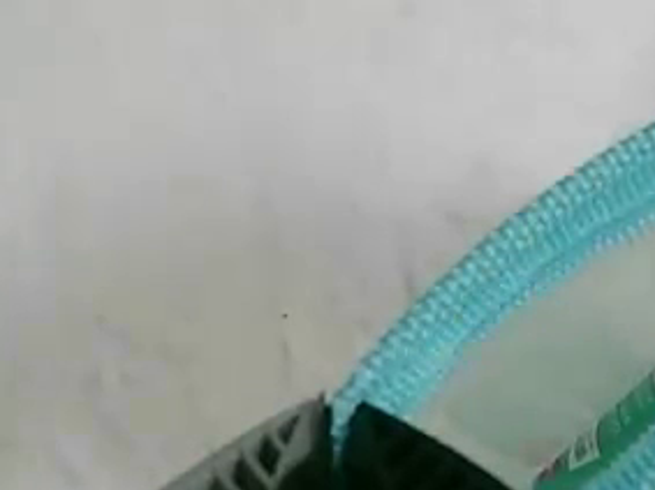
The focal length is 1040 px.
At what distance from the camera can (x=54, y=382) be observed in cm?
31.9

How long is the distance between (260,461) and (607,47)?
251mm

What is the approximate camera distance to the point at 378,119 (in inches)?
13.13

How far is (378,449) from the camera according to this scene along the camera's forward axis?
0.398ft

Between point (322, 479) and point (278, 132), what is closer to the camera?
point (322, 479)

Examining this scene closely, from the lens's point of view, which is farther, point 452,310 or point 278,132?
point 278,132

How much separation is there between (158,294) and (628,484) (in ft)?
0.665

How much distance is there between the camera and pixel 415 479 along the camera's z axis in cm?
11.5

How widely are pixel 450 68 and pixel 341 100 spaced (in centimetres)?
3.7

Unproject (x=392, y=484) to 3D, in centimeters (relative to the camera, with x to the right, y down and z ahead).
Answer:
(0.7, 2.6, 11.4)

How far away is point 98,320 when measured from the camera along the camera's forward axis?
32.4 centimetres

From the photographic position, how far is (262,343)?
317 mm

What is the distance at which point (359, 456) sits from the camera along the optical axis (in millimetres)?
124

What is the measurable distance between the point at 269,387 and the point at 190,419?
2.5 centimetres

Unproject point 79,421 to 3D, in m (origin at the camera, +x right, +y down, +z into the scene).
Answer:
(-0.073, 0.052, 0.315)

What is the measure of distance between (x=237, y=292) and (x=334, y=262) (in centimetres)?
3.1

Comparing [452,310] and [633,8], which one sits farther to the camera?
[633,8]

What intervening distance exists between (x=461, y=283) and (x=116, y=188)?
208 mm

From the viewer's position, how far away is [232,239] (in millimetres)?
327

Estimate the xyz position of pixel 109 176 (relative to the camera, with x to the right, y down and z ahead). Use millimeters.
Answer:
(-69, -22, 337)

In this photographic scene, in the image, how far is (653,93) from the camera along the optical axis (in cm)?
32.5
